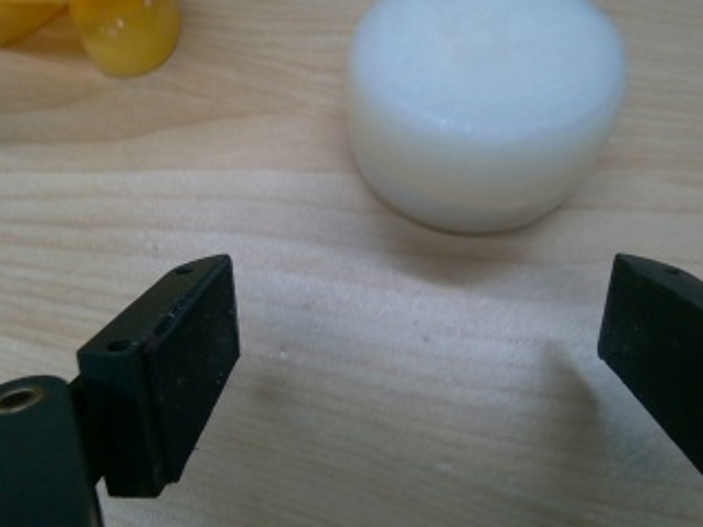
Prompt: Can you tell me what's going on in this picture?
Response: Two dark gripper fingers are held open over a pale wood-grain surface, with a smooth, rounded white object beyond them and something shiny and yellow partly in view at the top left.

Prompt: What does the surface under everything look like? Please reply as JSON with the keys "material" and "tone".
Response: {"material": "wood or wood-look", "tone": "light"}

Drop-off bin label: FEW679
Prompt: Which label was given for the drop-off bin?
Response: The drop-off bin label is FEW679.

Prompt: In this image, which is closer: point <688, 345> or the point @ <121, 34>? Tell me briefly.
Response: Going with point <688, 345>.

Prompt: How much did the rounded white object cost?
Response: I can't tell its price from the photo.

